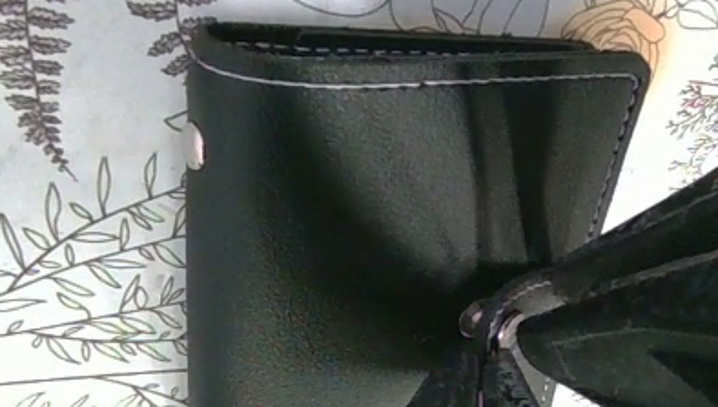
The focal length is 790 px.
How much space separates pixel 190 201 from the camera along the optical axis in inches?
5.05

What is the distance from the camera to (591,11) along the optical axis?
0.459 ft

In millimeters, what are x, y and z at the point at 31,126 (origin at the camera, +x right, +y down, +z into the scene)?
(-44, -10, 118)

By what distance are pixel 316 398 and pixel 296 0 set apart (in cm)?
6.7

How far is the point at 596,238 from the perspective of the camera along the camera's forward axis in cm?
13.6

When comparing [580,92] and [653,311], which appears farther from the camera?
[580,92]

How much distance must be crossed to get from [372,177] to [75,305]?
53 mm

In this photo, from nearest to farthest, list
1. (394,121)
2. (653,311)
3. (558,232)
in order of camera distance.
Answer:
(653,311)
(394,121)
(558,232)

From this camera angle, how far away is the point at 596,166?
0.14 m

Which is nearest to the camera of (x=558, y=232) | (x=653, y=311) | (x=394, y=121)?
(x=653, y=311)

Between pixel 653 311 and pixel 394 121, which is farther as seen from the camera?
pixel 394 121

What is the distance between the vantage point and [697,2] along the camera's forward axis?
0.15 m

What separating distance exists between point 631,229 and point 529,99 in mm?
27

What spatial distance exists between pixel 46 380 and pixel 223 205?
4.7 centimetres

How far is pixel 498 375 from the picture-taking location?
12.0 centimetres

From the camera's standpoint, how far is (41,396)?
0.461 ft

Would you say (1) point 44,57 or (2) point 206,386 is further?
(2) point 206,386

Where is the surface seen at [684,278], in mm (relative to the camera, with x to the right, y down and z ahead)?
(42, 10, 96)

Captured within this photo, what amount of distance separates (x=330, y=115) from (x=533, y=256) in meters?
0.05

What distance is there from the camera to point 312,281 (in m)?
0.13

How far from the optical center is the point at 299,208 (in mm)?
121

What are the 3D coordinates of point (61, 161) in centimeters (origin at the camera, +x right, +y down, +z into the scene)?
(-4.2, -0.6, 12.2)
